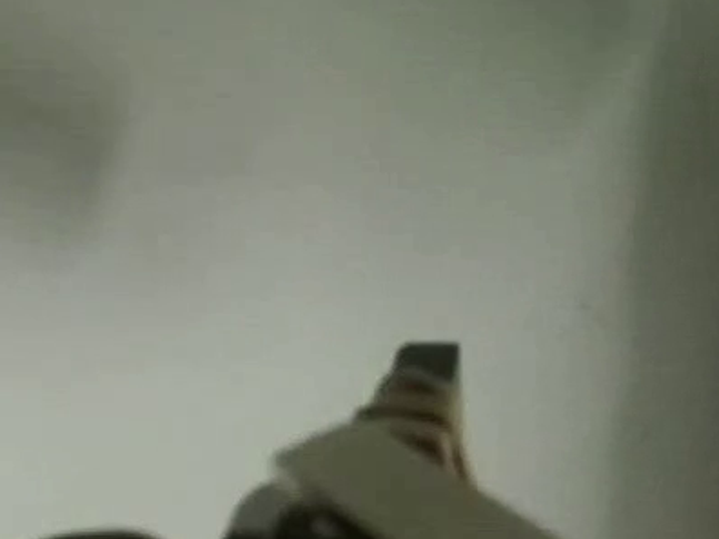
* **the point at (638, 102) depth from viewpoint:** 0.168 m
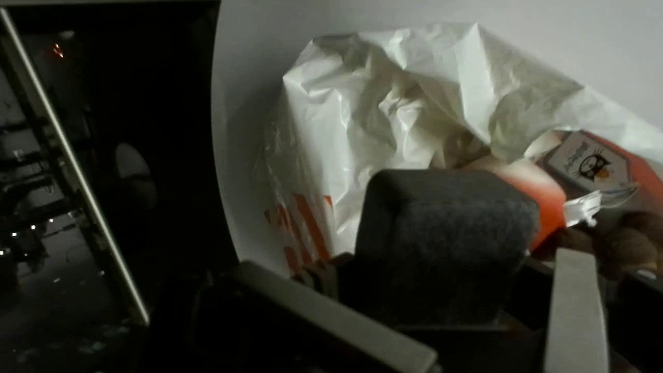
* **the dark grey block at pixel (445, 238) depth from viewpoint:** 0.110 m
